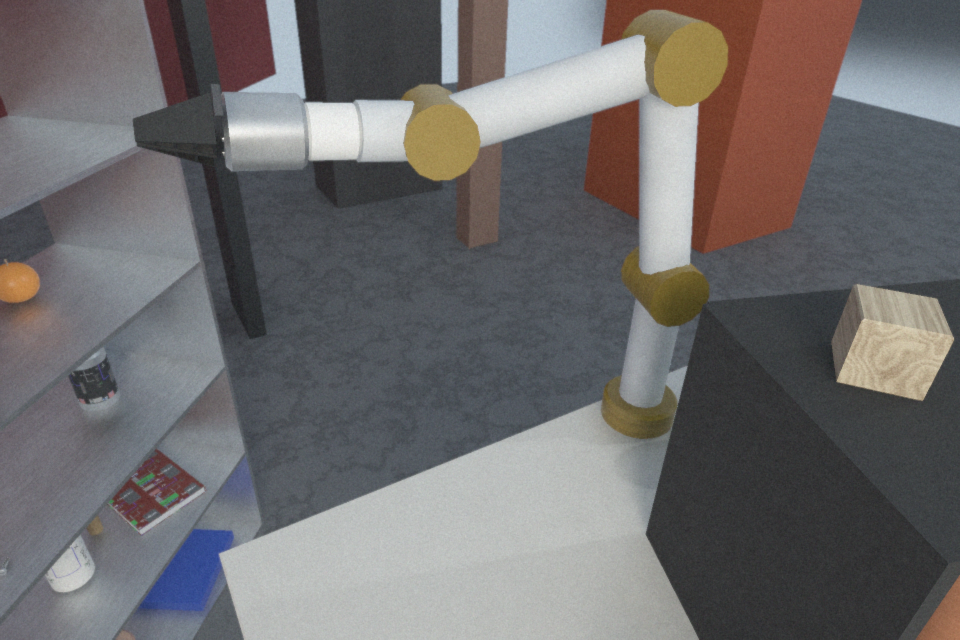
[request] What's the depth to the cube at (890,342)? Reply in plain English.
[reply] The cube at (890,342) sits about 38.3cm away.
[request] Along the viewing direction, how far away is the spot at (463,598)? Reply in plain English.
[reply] Close to 56.5cm.
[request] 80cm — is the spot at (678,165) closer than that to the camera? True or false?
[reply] true
